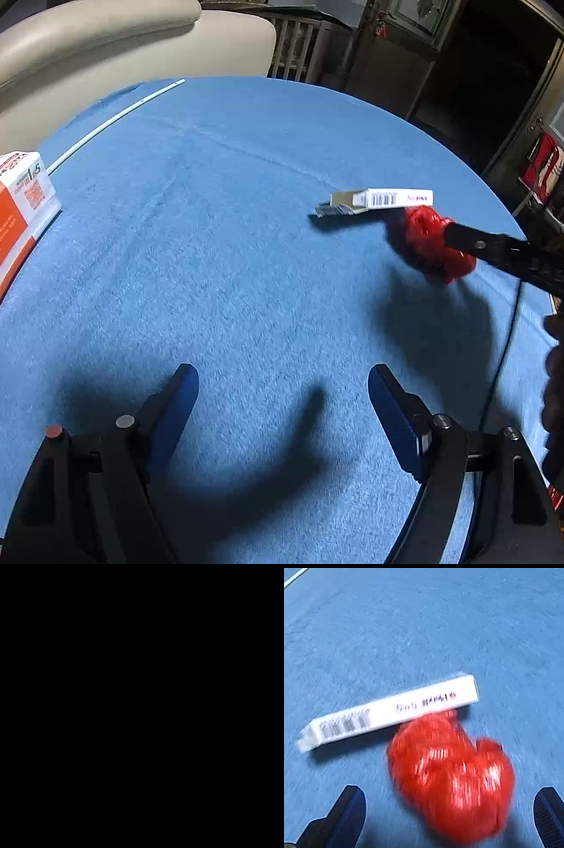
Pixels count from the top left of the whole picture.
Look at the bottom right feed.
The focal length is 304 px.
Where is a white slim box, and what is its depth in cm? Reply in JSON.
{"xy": [388, 714], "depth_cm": 16.9}
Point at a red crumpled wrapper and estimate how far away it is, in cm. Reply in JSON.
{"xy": [454, 783], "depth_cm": 13.1}
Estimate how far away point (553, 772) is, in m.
0.169
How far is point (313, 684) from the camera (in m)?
0.263
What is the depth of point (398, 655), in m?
0.263
